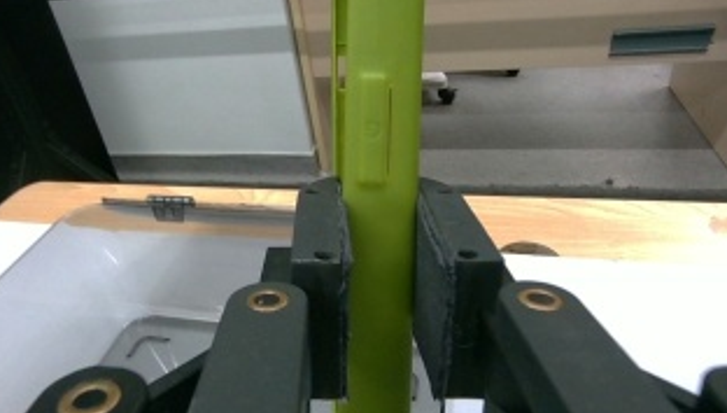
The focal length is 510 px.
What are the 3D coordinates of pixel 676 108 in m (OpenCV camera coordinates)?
(1.031, -0.325, 1.719)

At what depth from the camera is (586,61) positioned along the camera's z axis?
51.57 inches

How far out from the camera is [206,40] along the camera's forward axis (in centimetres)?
139.5

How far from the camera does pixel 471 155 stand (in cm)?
162.5

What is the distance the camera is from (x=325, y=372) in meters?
0.08

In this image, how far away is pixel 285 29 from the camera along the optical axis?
1347mm

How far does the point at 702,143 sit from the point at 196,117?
5.020 feet

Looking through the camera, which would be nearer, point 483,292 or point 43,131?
point 483,292

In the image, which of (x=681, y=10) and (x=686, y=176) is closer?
(x=681, y=10)

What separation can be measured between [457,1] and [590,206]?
96.8 centimetres

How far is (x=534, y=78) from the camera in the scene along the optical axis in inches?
79.32

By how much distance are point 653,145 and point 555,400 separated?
1.75 meters

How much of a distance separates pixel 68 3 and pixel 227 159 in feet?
2.10

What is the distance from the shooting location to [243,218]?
11.25 inches

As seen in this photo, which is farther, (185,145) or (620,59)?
(185,145)

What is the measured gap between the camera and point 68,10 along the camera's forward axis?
4.581 ft

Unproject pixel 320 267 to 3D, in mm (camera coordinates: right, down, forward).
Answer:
(-7, 9, 76)

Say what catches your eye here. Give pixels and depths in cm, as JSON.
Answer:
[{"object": "case", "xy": [378, 85], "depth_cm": 8.7}, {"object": "small hex key", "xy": [150, 337], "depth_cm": 33.9}]
